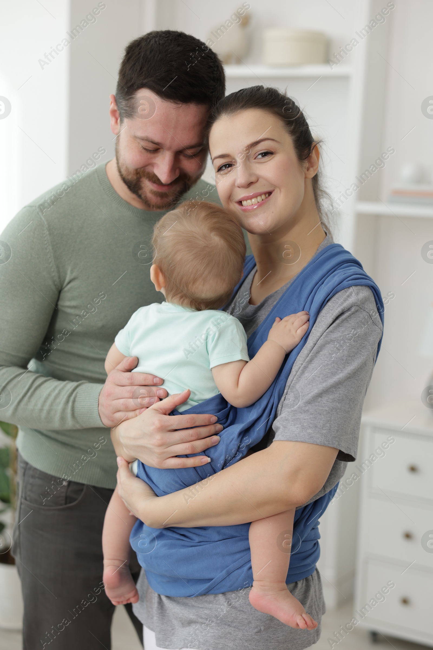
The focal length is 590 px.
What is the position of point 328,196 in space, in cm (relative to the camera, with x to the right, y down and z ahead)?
(25, -29, 133)

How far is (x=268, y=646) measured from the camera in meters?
1.04

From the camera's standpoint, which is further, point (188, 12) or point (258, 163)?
point (188, 12)

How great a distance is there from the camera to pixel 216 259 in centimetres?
110

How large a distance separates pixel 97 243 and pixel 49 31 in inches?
61.3

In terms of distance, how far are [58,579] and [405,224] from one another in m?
2.12

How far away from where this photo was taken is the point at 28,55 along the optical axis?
101 inches

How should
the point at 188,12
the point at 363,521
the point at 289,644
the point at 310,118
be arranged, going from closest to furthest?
the point at 289,644 → the point at 310,118 → the point at 363,521 → the point at 188,12

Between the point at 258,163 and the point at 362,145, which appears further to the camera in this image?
the point at 362,145

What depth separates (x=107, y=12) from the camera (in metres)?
2.64

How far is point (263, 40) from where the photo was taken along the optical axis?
9.33 feet

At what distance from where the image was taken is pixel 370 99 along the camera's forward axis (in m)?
2.58

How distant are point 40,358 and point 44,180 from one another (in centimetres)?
135

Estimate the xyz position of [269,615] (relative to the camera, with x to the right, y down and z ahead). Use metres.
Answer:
(0.09, 0.51, 1.05)

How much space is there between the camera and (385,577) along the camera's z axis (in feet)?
8.15

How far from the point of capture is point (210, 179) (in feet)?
9.84

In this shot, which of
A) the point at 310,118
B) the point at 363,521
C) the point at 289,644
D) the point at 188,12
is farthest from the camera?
the point at 188,12

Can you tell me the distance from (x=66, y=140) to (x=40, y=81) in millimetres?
285

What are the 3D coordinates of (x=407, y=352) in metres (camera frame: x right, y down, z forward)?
(0.91, 0.13, 2.81)

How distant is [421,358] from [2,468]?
6.45ft

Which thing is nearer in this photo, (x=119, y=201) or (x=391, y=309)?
(x=119, y=201)

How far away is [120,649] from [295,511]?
1747mm

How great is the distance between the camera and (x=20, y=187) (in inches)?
105
